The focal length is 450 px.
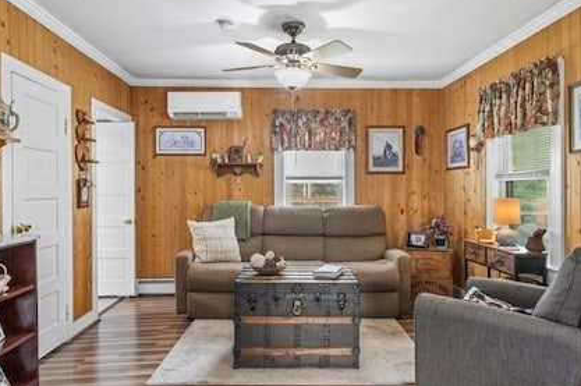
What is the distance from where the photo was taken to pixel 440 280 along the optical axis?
15.5ft

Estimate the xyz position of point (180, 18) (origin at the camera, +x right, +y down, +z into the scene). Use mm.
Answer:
(-857, -1358, 3500)

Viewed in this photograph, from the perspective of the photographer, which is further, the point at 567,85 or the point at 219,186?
the point at 219,186

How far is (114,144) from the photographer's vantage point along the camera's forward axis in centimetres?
542

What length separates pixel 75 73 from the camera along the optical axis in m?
4.03

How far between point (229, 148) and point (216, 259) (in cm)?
146

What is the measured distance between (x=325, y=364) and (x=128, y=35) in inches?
124

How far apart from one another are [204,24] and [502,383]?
319 centimetres

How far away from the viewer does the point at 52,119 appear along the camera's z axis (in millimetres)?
3605

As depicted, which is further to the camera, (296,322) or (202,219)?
(202,219)

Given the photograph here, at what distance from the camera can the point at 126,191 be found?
5.42 metres

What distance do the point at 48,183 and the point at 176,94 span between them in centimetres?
215

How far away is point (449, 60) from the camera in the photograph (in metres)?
4.66

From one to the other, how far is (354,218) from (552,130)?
7.55 ft

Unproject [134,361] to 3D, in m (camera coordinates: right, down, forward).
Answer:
(-1.16, 1.25, 3.37)

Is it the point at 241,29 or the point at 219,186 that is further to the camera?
the point at 219,186

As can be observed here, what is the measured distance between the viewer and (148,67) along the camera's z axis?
495 centimetres

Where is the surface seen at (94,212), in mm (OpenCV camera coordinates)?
(-1954, 193, 4503)

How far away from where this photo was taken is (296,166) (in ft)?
18.4

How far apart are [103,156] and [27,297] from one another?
290cm

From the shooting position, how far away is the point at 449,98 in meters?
5.36
